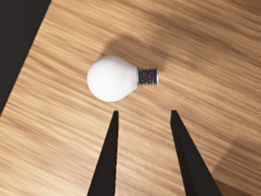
**Question:** Seen from the camera, which is farther off, point (205, 58) or the bulb at (118, 77)?
**Answer:** point (205, 58)

**Question:** What distance is point (138, 176) from the camera at in cm?
**Answer:** 20.8

**Question:** What's the depth of point (81, 129) in this frame in cm?
**Answer:** 21.0

**Question:** So is point (177, 19) further from the camera than 10 centimeters, would you say?
**Answer:** Yes.

**Question:** Let me know the depth of point (255, 11). Use cm.
**Answer:** 19.2

**Question:** I want to know how far point (23, 144) is from the bulb at (118, 77). Use cm.
**Answer:** 11.8

**Question:** Depth to point (165, 193), please. Use cm.
**Answer:** 20.7

